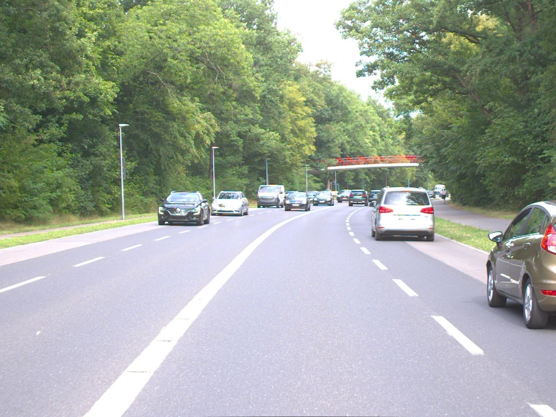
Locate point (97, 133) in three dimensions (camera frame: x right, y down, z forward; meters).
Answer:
(-10.25, -4.22, 67.55)

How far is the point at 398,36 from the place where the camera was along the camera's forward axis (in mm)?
74435

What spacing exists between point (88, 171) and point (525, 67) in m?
24.5

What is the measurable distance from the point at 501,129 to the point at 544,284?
5274cm

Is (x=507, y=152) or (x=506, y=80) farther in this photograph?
(x=506, y=80)

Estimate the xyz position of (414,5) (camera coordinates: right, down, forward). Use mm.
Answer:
(8106, -12007, 70741)

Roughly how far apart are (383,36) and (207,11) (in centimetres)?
1124

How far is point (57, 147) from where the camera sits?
59223 mm

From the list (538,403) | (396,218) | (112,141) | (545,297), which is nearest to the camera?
(538,403)

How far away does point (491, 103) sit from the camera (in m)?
71.5

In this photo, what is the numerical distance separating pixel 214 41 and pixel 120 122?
7966 mm

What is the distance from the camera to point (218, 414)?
820cm

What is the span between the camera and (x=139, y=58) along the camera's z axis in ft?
238

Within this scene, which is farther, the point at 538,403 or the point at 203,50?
the point at 203,50

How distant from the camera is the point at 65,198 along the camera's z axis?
61.7m

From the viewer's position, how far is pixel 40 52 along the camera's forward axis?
4644 cm

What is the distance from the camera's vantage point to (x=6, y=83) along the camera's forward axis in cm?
4770

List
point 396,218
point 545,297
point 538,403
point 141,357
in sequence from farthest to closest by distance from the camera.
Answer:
point 396,218
point 545,297
point 141,357
point 538,403

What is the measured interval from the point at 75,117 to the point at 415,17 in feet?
70.5

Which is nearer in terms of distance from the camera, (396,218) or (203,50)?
(396,218)

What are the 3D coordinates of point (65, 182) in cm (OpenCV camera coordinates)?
(-1026, -124, 5773)

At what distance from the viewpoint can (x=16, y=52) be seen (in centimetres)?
4874

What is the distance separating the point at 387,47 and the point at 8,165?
30.5 metres
